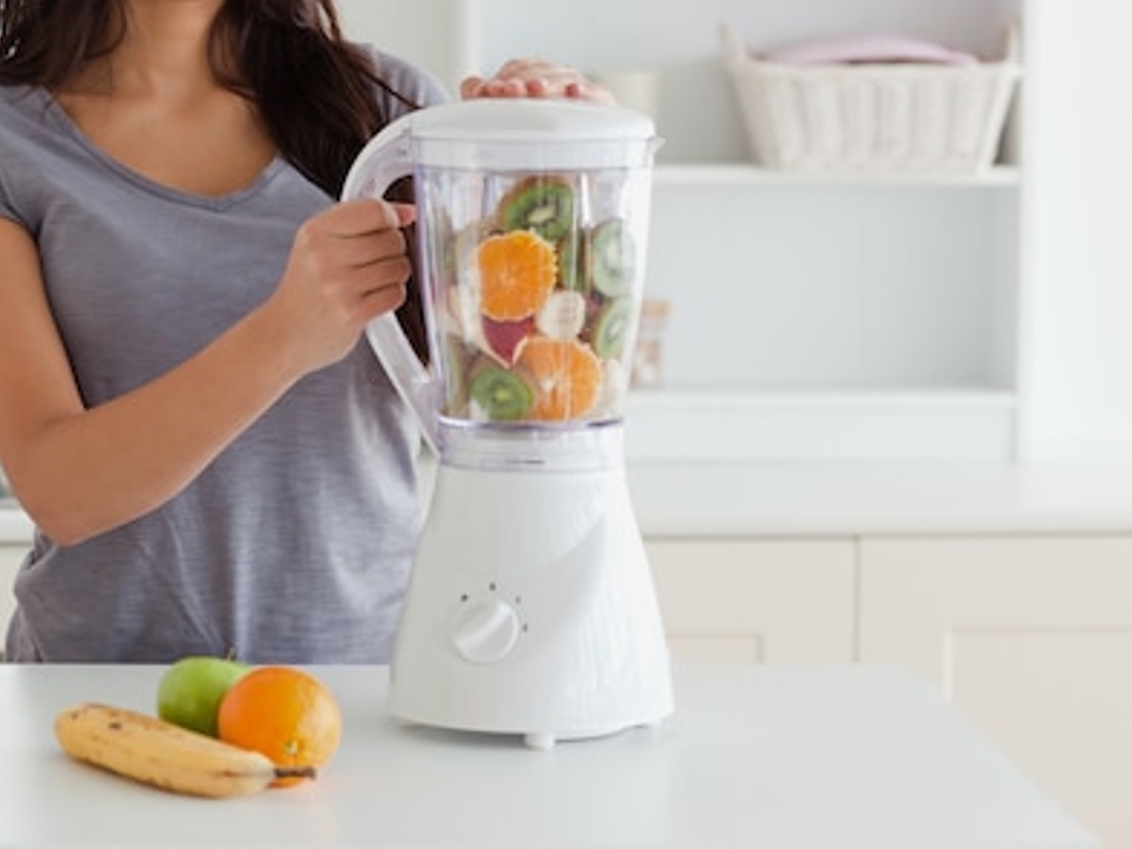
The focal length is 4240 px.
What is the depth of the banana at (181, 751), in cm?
258.6
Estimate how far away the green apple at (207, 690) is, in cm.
267.1
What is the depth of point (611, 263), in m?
2.74
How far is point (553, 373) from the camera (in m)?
2.75
